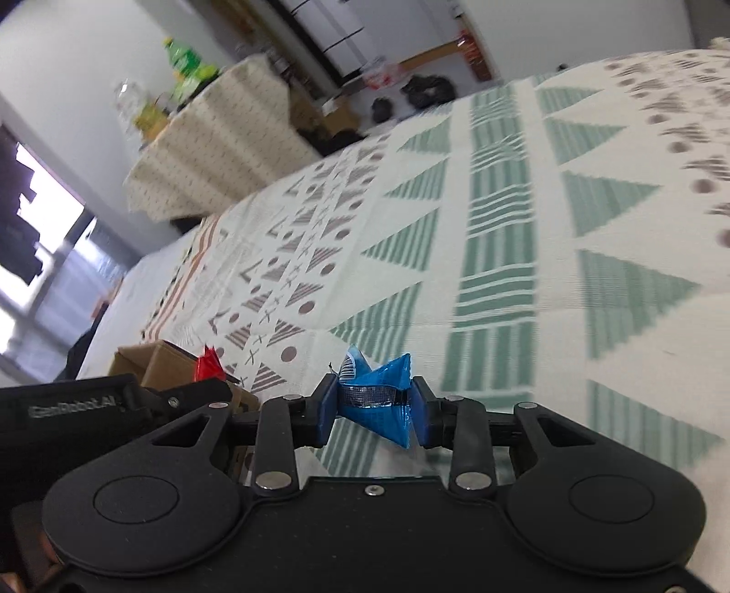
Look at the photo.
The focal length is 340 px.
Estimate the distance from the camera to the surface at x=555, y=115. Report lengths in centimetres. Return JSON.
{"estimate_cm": 25.0}
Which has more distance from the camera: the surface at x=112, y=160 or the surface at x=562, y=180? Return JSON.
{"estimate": "surface at x=112, y=160"}
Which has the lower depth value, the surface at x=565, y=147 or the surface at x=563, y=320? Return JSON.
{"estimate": "surface at x=563, y=320"}
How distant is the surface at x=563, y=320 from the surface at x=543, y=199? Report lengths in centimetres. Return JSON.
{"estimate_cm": 9.9}
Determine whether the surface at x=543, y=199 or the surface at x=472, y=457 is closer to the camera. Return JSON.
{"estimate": "surface at x=472, y=457"}
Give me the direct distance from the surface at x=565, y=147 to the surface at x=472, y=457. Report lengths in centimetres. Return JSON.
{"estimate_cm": 26.1}
